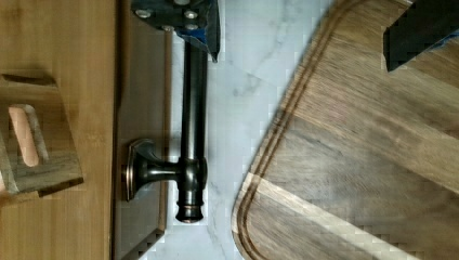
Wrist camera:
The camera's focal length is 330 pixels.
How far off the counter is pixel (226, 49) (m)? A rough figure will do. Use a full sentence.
Measured up from the counter, pixel (226, 49) is at 0.00 metres.
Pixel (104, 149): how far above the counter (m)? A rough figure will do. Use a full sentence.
Relative to the counter, the height of pixel (104, 149) is 0.13 metres.
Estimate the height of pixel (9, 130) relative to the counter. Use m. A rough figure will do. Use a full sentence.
Relative to the counter, the height of pixel (9, 130) is 0.18 metres.
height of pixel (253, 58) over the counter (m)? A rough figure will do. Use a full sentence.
Pixel (253, 58) is 0.00 metres above the counter.
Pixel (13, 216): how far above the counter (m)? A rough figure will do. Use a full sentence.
Measured up from the counter, pixel (13, 216) is at 0.13 metres.
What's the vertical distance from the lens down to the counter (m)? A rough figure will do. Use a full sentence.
The lens's height over the counter is 0.36 metres.
